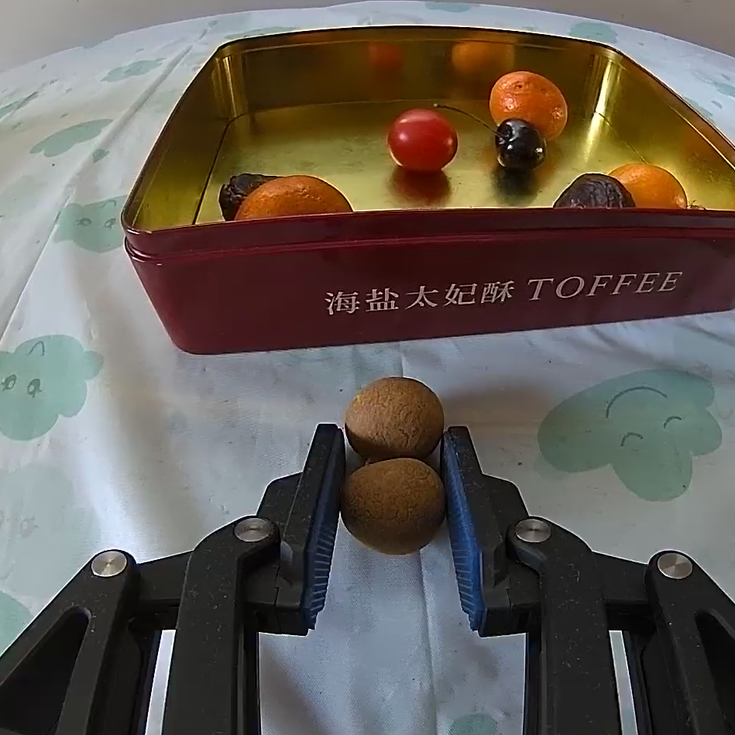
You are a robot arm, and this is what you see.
[INFO] the small red tomato seen at column 419, row 135 width estimate (cm): 3
[INFO] the dark cherry seen at column 518, row 142 depth from viewpoint (cm): 21
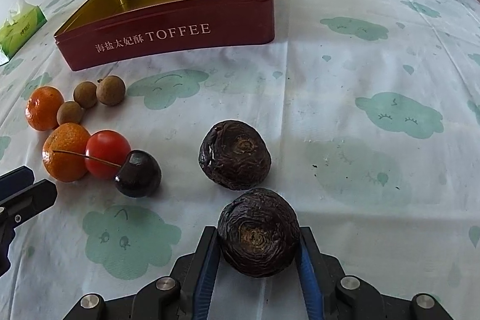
[INFO] the wrinkly dark fruit seen at column 258, row 228 width estimate (cm): 3
[INFO] the dark cherry seen at column 139, row 175 depth from viewpoint (cm): 13
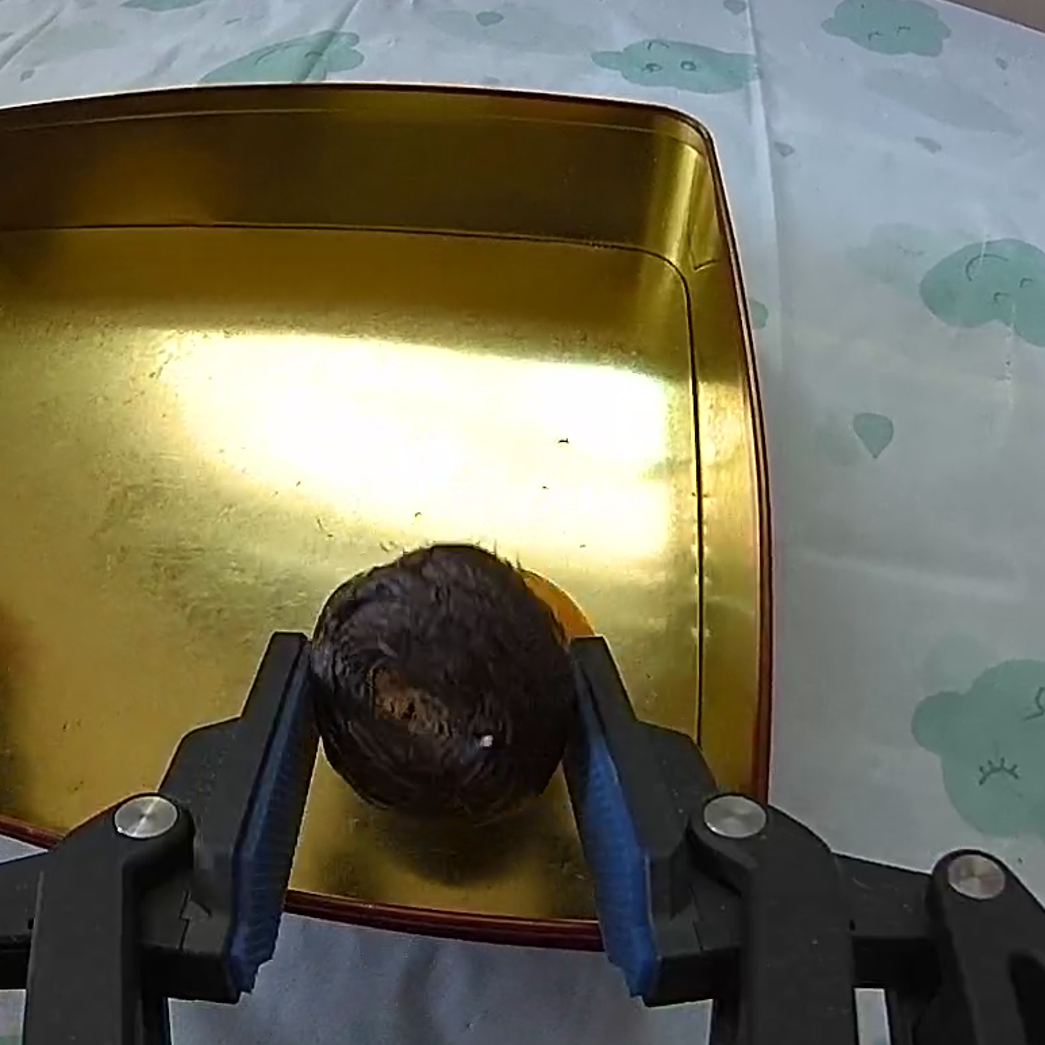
[INFO] the wrinkly dark fruit seen at column 444, row 679 depth from viewpoint (cm): 10
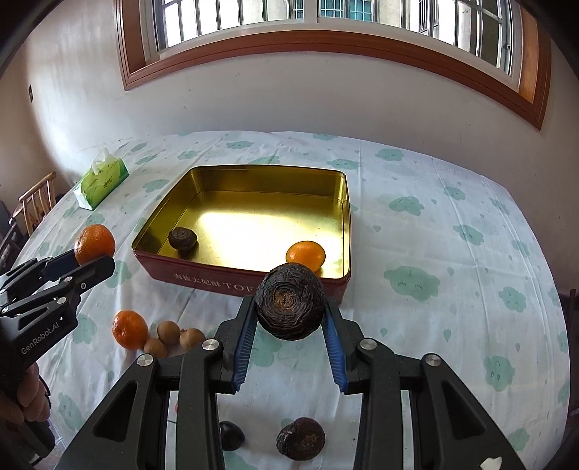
[INFO] the green tissue pack depth from viewpoint (cm): 36
